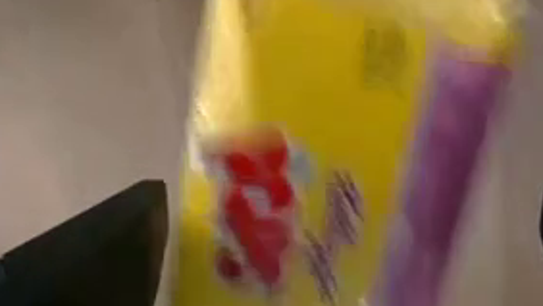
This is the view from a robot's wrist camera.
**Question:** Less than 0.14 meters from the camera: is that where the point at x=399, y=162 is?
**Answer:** yes

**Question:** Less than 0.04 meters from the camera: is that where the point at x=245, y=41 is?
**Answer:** no

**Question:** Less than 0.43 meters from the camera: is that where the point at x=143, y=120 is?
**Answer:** yes

